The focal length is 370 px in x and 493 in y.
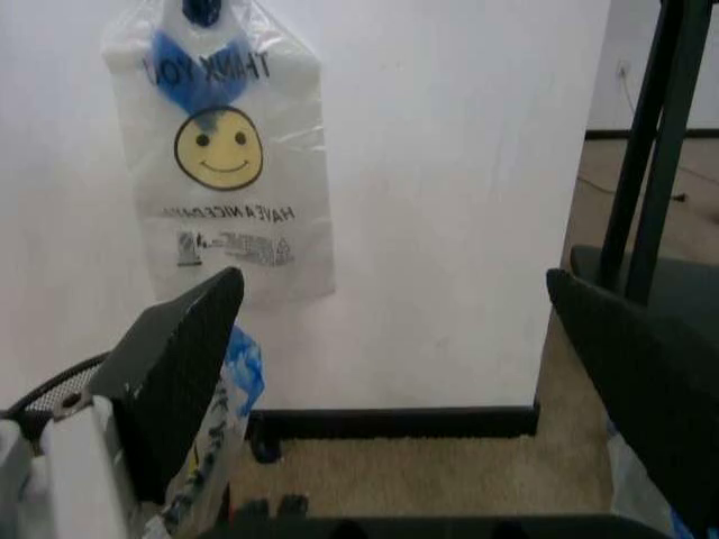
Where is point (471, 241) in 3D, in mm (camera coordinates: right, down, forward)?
(179, -36, 565)

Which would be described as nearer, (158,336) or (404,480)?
(158,336)

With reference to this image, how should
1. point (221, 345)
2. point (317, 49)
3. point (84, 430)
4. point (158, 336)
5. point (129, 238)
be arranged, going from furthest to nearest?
point (129, 238) > point (317, 49) > point (221, 345) > point (158, 336) > point (84, 430)

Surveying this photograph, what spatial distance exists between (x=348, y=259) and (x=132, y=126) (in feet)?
1.113

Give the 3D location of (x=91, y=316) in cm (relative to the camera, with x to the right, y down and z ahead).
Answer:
(-44.5, 5.5, 60.6)

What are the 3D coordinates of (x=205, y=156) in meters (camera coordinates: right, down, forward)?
(-0.215, -0.124, 0.517)

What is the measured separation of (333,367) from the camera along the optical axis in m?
0.642

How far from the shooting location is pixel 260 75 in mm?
478

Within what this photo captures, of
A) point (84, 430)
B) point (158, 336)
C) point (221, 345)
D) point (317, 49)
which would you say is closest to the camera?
point (84, 430)

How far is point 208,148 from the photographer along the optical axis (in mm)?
513

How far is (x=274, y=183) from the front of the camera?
1.722 feet

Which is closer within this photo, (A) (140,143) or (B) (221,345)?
(B) (221,345)

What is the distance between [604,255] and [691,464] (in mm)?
1128

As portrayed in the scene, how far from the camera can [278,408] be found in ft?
2.201

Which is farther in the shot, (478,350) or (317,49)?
(478,350)

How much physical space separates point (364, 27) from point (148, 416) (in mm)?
475

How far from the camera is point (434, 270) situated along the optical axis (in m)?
0.581

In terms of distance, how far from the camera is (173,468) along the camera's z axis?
0.082 metres

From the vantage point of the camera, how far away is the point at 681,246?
136.3 cm

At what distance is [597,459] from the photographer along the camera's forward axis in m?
0.646

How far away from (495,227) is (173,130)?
1.579 feet

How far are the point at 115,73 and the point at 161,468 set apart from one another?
0.544 meters

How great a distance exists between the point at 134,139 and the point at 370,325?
40.9 centimetres
